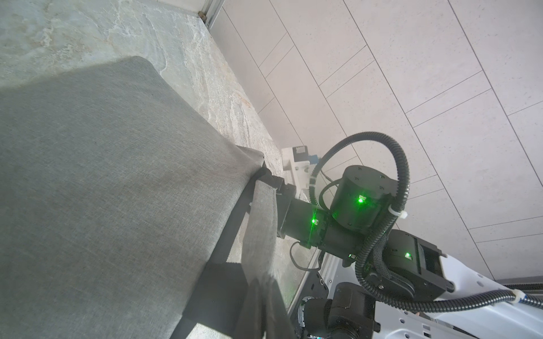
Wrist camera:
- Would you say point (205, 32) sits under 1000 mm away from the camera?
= yep
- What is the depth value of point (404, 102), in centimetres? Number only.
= 45.8
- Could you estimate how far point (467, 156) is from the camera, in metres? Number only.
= 0.441
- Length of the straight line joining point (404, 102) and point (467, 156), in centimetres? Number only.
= 18.4
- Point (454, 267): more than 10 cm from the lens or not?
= yep
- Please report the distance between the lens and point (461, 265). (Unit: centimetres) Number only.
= 23.1
